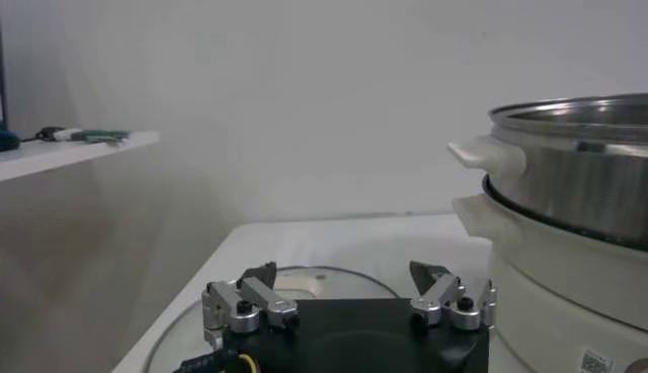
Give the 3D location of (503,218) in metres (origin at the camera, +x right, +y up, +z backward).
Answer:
(0.146, -0.024, -0.273)

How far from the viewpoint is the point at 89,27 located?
0.620 m

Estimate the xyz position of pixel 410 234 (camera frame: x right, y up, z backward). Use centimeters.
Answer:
(14.6, -7.9, -58.4)

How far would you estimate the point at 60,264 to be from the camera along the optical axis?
77.9cm

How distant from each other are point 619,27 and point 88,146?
2.701 feet

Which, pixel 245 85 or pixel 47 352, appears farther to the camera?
pixel 47 352

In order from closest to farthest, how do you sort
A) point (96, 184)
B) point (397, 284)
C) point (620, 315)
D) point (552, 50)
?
point (620, 315), point (397, 284), point (552, 50), point (96, 184)

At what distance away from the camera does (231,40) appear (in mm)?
604

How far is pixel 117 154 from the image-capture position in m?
0.686

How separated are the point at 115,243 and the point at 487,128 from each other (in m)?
0.824

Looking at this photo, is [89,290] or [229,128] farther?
[89,290]

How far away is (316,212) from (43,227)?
633 millimetres

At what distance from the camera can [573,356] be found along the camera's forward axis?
9.42 inches

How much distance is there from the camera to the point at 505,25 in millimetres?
557

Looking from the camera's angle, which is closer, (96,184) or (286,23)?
(286,23)

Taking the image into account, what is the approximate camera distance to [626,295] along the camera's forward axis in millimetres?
205

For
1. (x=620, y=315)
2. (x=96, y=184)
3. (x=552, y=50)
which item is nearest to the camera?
(x=620, y=315)

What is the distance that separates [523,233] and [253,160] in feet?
1.696

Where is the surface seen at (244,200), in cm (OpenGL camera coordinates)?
(-17.3, -2.2, -69.5)

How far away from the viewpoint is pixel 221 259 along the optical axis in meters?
0.550

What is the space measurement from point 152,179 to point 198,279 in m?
0.311

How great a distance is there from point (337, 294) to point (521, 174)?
265 millimetres

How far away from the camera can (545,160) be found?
23.2 centimetres
